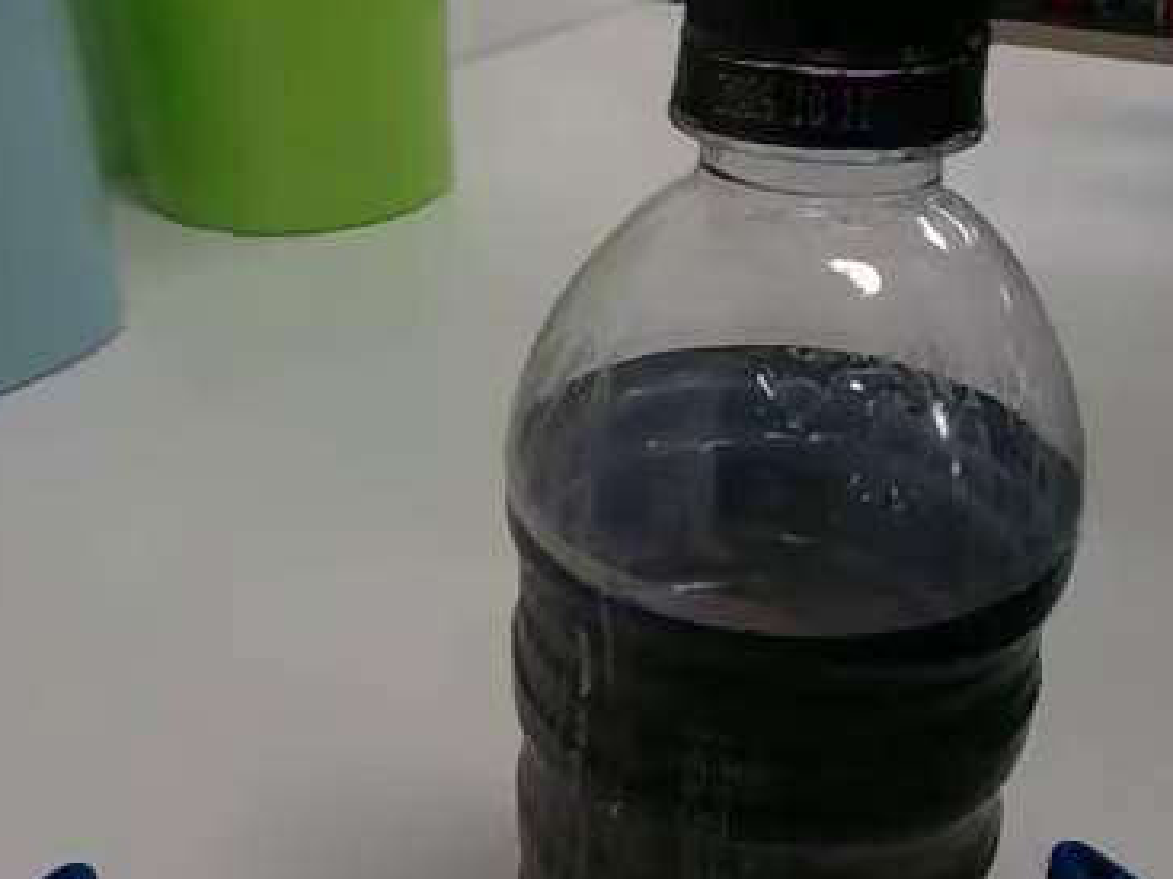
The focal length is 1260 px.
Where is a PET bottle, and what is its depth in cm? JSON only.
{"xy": [794, 596], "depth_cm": 12.8}
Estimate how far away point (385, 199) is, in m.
0.573
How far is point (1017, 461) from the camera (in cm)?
13.1
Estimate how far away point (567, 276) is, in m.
0.521
